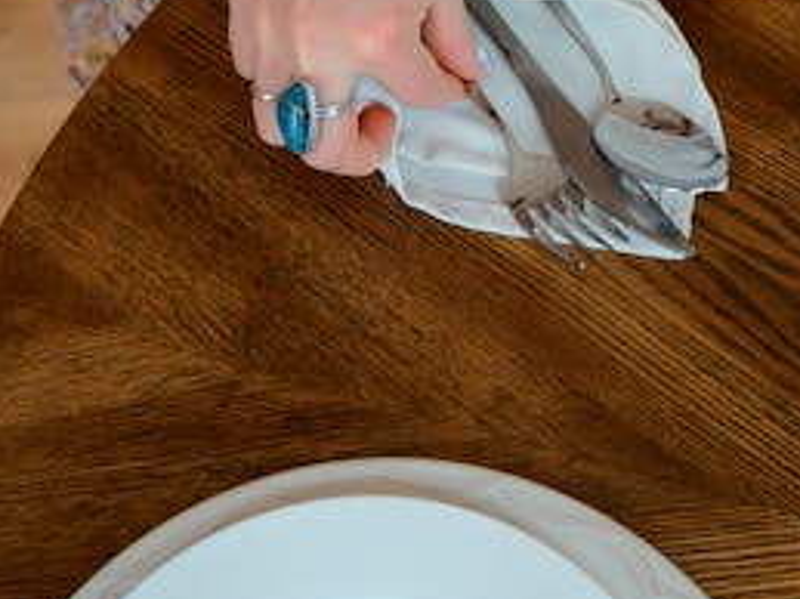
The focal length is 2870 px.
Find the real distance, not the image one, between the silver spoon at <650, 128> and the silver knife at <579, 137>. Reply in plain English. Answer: About 1.0 inches apart.
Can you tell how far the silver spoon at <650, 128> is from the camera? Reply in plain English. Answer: 41.3 inches.
